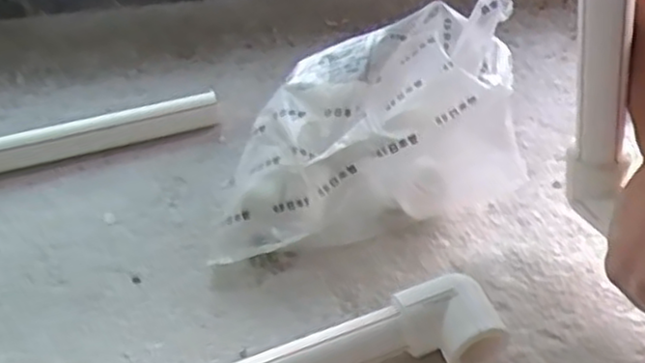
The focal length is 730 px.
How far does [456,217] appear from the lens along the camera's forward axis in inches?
18.80

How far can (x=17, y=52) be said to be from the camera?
66.8 centimetres

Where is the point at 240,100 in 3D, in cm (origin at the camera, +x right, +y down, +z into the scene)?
(-6.6, -6.5, 59.8)

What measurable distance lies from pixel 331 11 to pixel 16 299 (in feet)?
1.177

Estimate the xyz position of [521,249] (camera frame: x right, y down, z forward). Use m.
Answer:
(0.124, 0.042, 0.453)

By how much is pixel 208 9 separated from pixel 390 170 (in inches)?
12.07

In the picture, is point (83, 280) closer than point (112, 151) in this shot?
Yes

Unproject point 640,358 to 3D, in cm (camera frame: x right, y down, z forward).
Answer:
(17.2, 9.6, 39.2)

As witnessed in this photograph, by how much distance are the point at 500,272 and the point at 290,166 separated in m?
0.143

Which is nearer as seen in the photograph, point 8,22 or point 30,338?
point 30,338

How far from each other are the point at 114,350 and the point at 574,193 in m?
0.280

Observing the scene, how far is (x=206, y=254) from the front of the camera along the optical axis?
18.68 inches

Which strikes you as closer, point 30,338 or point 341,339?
point 341,339

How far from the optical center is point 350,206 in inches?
17.26

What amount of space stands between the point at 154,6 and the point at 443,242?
349 millimetres

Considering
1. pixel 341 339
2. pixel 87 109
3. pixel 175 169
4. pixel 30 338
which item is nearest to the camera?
pixel 341 339

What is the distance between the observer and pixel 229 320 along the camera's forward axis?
440 millimetres

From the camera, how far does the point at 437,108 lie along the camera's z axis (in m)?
0.420

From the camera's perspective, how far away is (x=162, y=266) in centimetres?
47.6

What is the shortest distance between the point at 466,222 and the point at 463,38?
0.388 ft

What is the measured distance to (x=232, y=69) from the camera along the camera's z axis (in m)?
0.637

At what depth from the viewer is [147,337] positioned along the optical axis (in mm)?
440

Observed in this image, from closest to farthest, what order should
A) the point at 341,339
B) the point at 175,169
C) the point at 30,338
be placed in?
the point at 341,339, the point at 30,338, the point at 175,169
